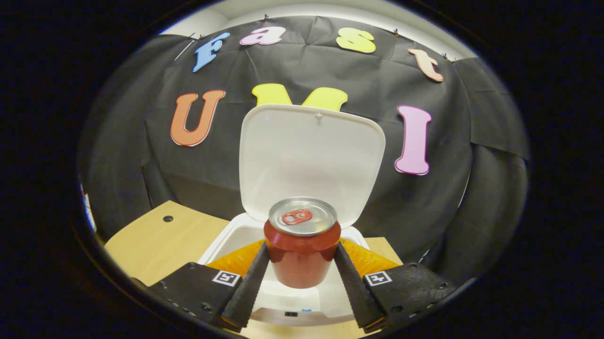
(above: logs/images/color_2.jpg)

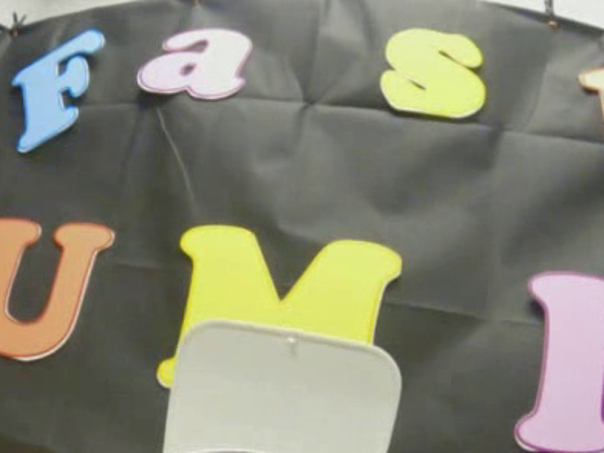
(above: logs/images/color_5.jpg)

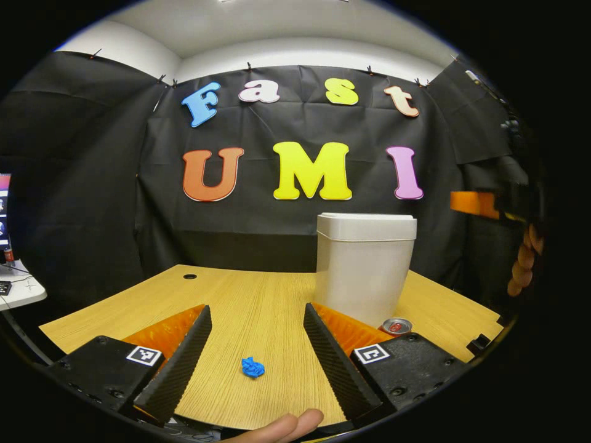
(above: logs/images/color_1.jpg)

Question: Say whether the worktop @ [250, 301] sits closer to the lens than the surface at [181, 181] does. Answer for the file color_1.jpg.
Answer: Yes

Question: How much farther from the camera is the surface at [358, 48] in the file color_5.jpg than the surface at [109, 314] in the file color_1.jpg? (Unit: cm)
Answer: 70.6

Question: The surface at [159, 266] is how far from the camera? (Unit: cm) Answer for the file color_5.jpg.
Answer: 81.4

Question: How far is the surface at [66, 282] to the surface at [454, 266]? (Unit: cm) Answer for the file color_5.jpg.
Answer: 66.6

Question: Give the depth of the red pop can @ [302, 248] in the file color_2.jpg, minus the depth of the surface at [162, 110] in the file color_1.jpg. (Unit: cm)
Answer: -64.3

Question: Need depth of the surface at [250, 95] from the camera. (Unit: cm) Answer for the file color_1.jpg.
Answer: 79.8

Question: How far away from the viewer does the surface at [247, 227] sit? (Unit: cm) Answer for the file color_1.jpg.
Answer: 77.4

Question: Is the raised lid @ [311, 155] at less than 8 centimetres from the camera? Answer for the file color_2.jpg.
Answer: No

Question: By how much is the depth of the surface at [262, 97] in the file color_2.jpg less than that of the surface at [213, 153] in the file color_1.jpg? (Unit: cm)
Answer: 30.2

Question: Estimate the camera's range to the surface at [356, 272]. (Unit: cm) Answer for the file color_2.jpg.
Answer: 7.0

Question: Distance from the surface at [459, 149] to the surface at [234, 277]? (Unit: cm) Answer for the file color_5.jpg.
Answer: 46.3

